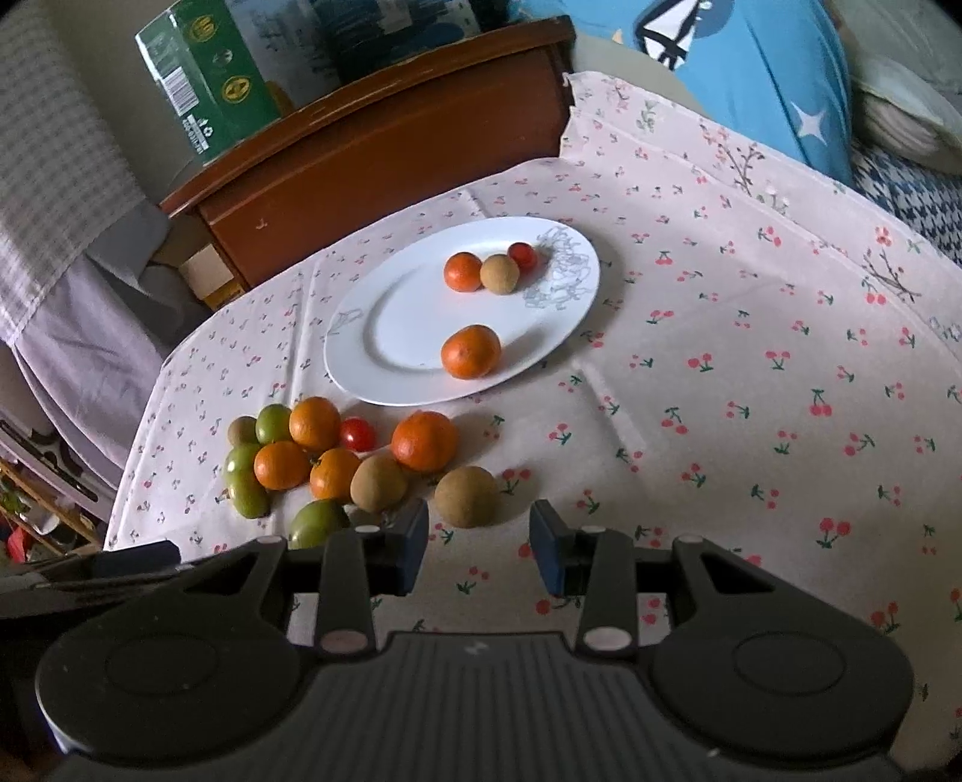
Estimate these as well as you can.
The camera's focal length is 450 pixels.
farther item, the green fruit seen at (318, 520) vs the white plate: The white plate.
width across the orange seen at (425, 438): 32 millimetres.
farther target (the small red tomato seen at (359, 435), the orange seen at (425, 438)): The small red tomato.
